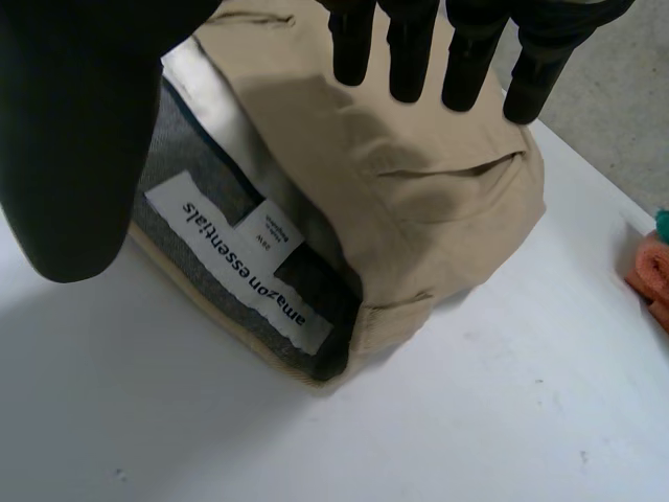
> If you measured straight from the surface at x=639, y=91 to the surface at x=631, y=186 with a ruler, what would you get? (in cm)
13.9
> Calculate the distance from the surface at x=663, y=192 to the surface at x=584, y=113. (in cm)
16.6
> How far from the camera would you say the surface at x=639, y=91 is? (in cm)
58.4
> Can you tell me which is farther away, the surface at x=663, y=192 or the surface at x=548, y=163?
surface at x=663, y=192
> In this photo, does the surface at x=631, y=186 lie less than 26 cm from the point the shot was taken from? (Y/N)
N.
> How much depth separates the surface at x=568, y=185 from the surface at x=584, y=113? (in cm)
16.2
